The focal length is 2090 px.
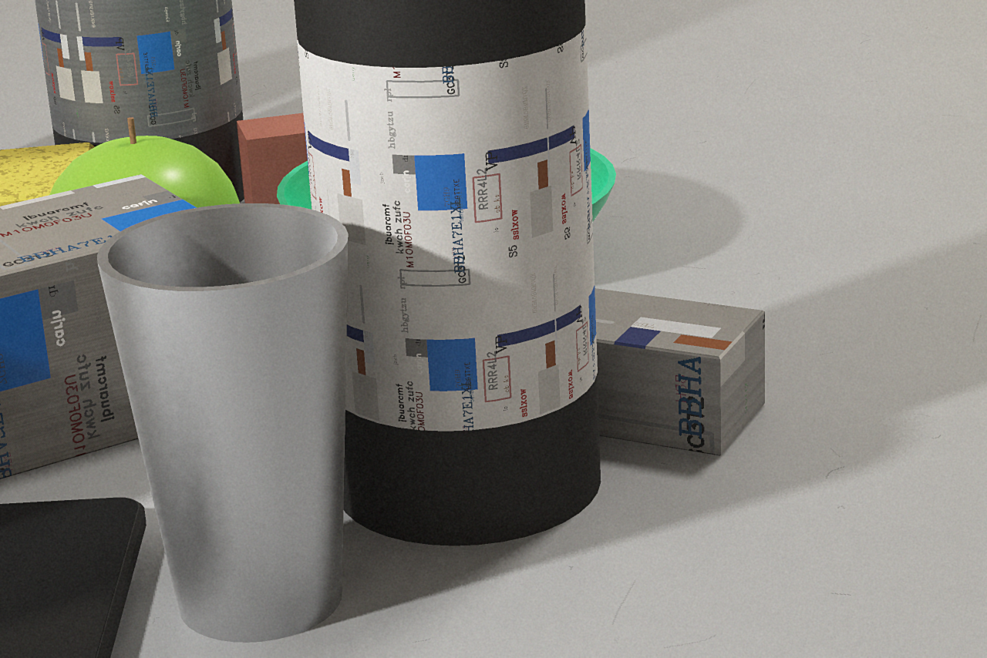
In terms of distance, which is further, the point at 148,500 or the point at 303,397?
the point at 148,500

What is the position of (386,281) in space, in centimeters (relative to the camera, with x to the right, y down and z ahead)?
(-3.2, -1.4, 62.7)

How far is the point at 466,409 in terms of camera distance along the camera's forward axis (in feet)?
2.096

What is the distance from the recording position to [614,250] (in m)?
0.892

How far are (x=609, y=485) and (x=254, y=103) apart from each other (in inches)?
19.60

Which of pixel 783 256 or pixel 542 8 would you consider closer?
pixel 542 8

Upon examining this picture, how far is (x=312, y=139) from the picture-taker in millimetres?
633

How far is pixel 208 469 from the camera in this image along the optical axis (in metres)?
0.582

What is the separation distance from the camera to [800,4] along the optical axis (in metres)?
1.266

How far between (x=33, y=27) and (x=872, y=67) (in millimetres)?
525

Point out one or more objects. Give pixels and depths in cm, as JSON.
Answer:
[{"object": "cup", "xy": [239, 406], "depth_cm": 57.3}]

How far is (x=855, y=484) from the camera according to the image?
683 mm

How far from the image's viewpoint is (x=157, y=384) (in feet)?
1.886

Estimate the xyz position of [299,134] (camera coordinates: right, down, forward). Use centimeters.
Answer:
(-8.7, -8.7, 93.8)

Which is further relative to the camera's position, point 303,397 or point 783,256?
point 783,256

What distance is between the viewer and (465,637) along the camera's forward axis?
0.606 meters

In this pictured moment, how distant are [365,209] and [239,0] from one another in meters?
0.757

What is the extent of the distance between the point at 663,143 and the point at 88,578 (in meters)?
0.474
